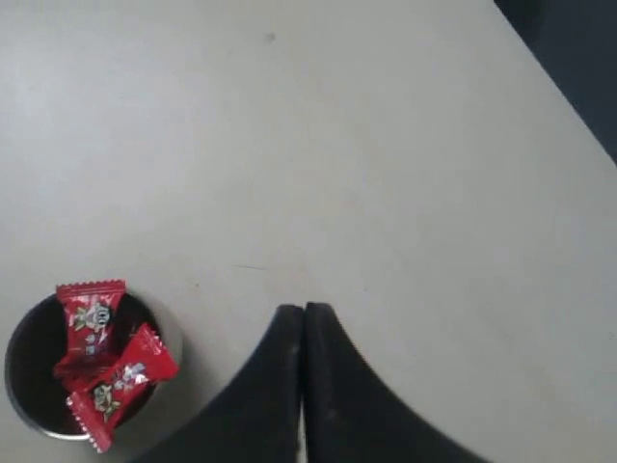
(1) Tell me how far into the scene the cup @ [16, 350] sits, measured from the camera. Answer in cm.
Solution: 20.8 cm
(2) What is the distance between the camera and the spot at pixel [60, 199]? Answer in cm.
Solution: 30.3 cm
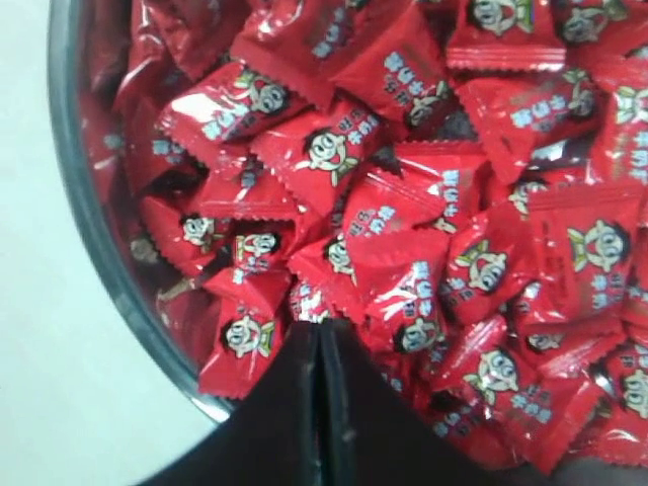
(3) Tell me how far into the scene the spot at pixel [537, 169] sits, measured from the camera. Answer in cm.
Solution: 14.4 cm
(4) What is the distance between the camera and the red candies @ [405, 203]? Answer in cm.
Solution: 14.6 cm
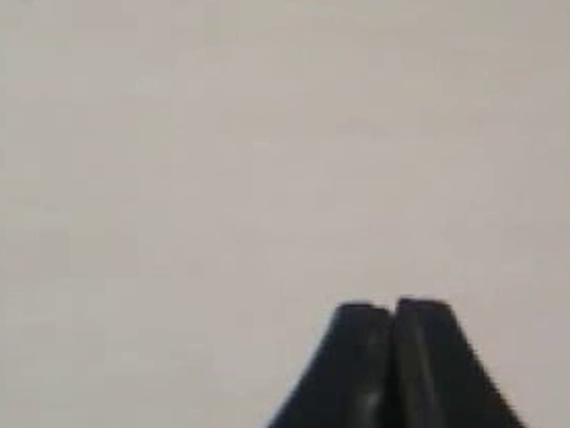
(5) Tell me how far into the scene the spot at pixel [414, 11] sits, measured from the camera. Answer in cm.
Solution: 50.9 cm
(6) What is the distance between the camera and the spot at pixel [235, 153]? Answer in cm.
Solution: 42.0 cm
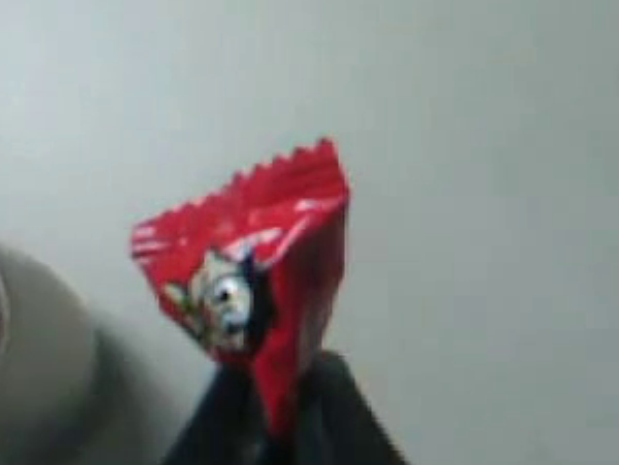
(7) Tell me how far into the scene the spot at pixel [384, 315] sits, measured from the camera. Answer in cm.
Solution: 30.7 cm
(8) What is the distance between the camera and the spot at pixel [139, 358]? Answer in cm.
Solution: 31.6 cm
